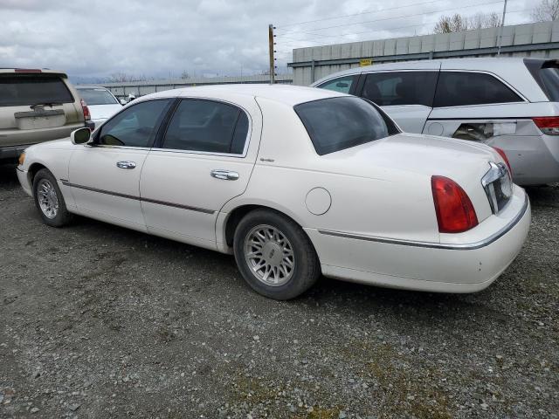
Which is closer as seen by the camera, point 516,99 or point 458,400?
point 458,400

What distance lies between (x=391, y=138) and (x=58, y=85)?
629 centimetres

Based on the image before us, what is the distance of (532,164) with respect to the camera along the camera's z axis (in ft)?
15.9

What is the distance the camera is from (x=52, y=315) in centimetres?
319

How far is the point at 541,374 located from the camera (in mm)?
2436

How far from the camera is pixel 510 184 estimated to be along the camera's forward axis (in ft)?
10.8

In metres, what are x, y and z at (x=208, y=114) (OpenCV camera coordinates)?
(-0.59, -0.79, 3.65)

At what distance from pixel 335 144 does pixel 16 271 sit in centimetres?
307

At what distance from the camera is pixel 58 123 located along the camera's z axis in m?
7.39

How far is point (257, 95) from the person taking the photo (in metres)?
3.47

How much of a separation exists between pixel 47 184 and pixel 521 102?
213 inches

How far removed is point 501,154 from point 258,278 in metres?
2.20

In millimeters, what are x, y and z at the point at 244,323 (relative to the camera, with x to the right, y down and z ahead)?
(-244, 787, 3039)

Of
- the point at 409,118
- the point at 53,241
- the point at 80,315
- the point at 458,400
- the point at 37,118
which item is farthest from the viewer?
the point at 37,118

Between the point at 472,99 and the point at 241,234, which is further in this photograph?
the point at 472,99

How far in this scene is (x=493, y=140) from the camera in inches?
199

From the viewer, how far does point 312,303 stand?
3.28 metres

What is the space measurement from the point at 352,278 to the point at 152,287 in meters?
1.68

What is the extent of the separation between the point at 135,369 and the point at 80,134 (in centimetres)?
284

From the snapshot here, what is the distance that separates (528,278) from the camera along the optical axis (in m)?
3.53

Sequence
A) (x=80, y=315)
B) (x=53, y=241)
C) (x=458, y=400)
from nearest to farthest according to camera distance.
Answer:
(x=458, y=400) < (x=80, y=315) < (x=53, y=241)

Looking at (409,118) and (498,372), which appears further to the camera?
(409,118)

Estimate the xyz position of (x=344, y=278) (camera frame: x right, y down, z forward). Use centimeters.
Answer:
(43, 46, 294)
